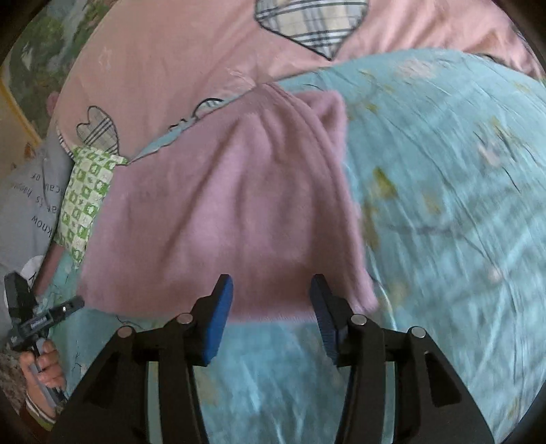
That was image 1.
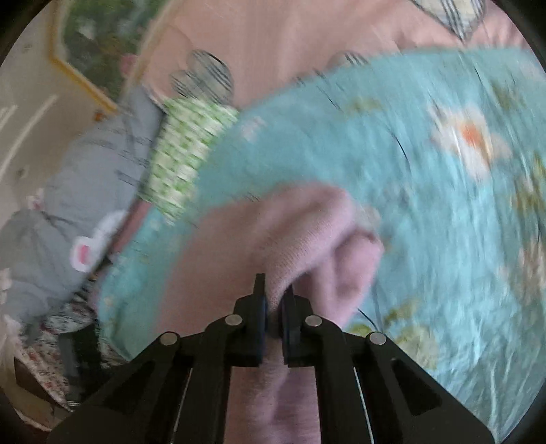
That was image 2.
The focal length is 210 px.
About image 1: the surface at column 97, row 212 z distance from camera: 46.4 cm
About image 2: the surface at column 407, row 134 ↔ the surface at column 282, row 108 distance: 26.7 cm
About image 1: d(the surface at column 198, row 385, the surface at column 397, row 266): 19.0 cm
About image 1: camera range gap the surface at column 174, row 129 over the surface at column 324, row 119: 21.2 cm
